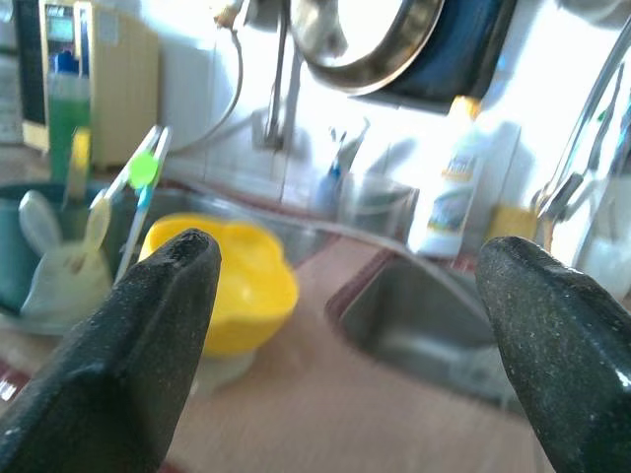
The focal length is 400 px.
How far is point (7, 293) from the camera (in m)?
0.26
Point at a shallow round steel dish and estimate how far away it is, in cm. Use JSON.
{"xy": [356, 44], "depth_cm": 57.7}
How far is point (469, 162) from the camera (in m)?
0.55
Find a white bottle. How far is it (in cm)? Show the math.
Location: (446, 204)
Opposite edges: (431, 255), (474, 99)
Size in pixels = √((474 − 431)² + (255 − 99)²) = 162 px
Real size ≈ 22.6 cm
Depth = focal length × real size / size in pixels = 400 × 22.6 / 162 = 55.8 cm
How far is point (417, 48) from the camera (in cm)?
55.2
